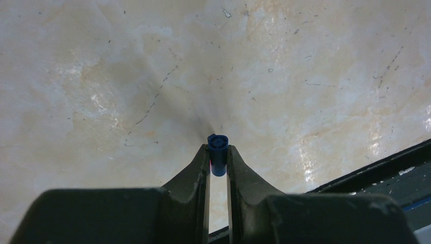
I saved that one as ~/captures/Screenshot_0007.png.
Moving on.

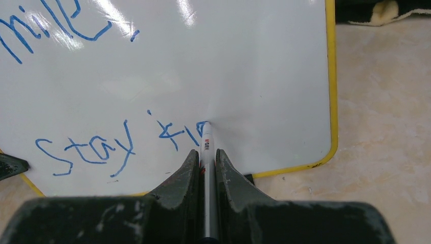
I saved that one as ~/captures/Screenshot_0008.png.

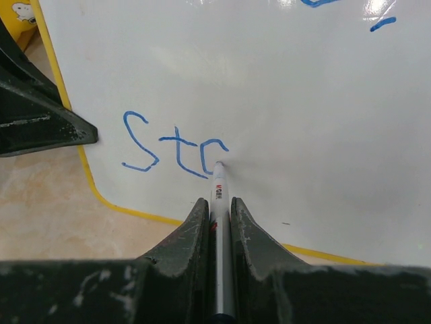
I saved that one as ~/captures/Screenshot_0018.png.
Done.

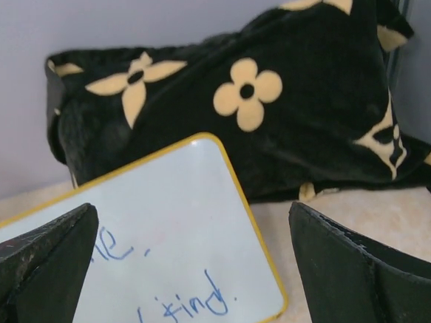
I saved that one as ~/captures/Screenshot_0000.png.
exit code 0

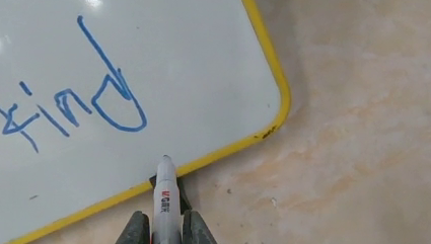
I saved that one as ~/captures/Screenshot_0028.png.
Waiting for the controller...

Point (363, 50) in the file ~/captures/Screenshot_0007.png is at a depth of 15.4 centimetres.
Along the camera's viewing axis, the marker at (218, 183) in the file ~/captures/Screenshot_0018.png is 16.3 centimetres out.
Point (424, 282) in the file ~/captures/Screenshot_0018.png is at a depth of 3.1 centimetres.
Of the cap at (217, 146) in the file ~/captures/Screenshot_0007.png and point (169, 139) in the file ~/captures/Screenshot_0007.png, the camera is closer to the cap at (217, 146) in the file ~/captures/Screenshot_0007.png.
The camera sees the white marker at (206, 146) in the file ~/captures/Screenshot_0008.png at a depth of 15.5 centimetres.
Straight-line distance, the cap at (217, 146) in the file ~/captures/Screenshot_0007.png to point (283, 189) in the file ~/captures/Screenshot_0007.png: 11.0 centimetres.
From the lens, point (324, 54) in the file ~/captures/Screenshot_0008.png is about 16.7 centimetres away.
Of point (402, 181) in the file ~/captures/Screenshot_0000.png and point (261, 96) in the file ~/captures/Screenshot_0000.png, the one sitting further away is point (402, 181) in the file ~/captures/Screenshot_0000.png.
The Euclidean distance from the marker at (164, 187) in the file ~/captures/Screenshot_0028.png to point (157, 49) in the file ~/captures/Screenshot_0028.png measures 10.1 centimetres.
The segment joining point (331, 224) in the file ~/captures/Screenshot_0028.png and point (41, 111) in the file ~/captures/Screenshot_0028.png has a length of 18.6 centimetres.
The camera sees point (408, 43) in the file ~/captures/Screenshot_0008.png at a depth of 28.2 centimetres.
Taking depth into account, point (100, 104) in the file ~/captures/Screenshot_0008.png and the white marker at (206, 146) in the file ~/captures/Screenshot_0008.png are 11.7 centimetres apart.
